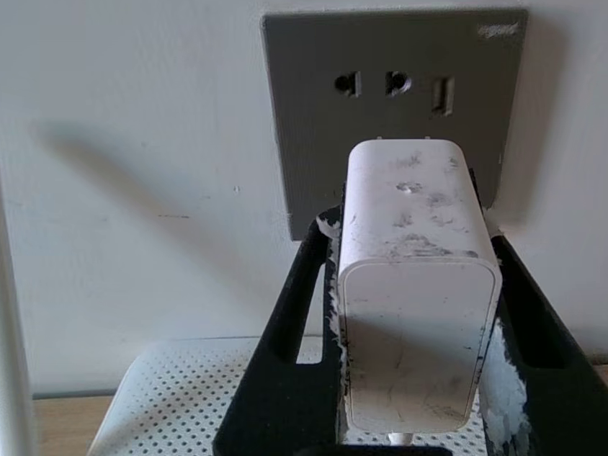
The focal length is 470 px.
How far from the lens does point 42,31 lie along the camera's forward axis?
0.559ft

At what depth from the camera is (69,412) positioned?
26.7 cm

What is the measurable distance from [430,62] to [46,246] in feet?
0.597

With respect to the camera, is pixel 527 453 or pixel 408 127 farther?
pixel 408 127

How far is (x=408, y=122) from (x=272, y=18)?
5.7cm

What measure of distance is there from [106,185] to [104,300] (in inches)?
2.65

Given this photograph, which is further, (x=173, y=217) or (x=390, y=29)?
(x=173, y=217)

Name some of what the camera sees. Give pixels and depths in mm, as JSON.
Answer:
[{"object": "dark-grey wall socket", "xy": [395, 87], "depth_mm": 161}, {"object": "white router", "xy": [168, 412], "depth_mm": 217}, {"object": "white adapter", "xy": [416, 267], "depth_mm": 83}]

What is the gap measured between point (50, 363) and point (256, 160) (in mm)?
175

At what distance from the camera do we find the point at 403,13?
149mm

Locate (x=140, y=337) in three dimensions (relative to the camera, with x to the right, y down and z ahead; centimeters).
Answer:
(-8.4, 5.7, 25.5)

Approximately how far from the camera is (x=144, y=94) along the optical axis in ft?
0.589

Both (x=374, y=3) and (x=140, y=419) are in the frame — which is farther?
(x=140, y=419)

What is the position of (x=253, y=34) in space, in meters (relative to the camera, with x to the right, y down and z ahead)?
(-0.016, -0.065, 0.164)

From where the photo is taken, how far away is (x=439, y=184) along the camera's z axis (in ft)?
0.324

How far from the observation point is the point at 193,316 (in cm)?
24.4

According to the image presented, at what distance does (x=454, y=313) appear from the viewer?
88mm

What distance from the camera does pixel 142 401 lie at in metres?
0.223
